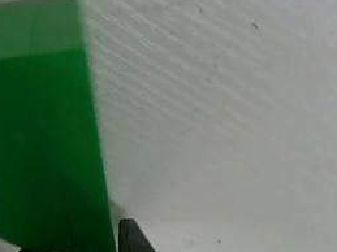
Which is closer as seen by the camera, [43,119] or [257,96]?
[43,119]

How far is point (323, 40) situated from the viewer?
0.138 m

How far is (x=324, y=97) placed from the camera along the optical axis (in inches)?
5.76

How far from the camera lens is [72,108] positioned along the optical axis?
0.094m

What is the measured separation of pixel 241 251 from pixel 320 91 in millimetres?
56

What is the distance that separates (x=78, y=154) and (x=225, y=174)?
62 mm

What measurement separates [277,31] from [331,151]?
0.042 metres

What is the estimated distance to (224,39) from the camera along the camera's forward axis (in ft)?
0.431

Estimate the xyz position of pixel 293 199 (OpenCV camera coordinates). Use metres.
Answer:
(0.038, 0.023, 0.160)

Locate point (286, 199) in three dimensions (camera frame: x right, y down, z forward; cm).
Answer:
(3.6, 2.3, 16.0)

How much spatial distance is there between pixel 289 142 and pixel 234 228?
0.105ft

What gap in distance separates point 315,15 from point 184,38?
34 millimetres

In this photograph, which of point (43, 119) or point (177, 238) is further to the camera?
point (177, 238)

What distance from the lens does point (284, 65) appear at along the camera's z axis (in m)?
0.139

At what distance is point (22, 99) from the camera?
0.091 metres

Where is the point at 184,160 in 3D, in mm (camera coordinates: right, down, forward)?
(4, 10, 145)

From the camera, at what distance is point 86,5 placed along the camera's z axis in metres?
0.119

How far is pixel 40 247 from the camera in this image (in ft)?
0.354

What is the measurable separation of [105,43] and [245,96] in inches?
1.59

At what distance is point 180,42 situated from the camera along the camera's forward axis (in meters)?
0.129
